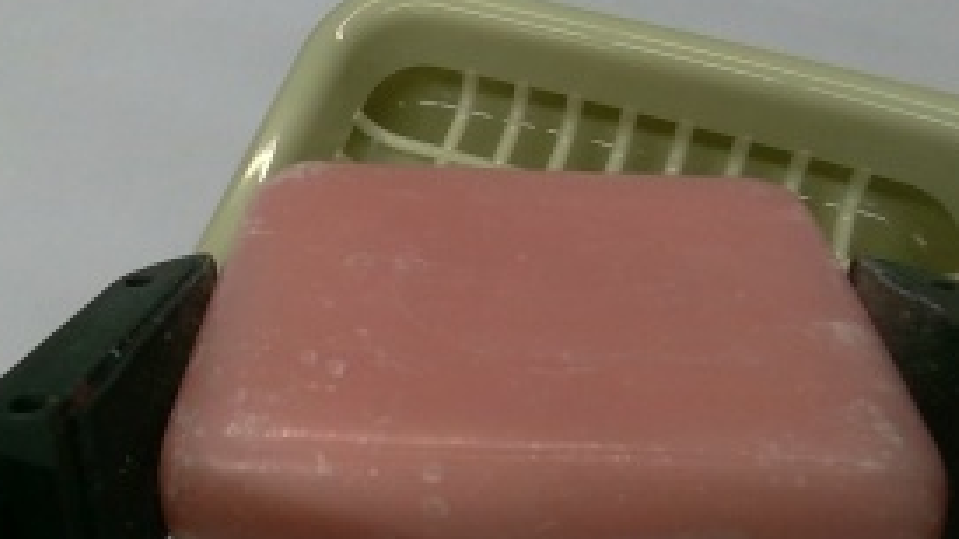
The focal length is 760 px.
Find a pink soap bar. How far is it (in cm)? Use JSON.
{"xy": [544, 397], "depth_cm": 7.1}
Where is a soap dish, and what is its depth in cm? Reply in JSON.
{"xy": [453, 75], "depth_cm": 13.8}
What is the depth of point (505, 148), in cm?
13.6
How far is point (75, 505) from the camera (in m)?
0.07
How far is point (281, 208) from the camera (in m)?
0.09
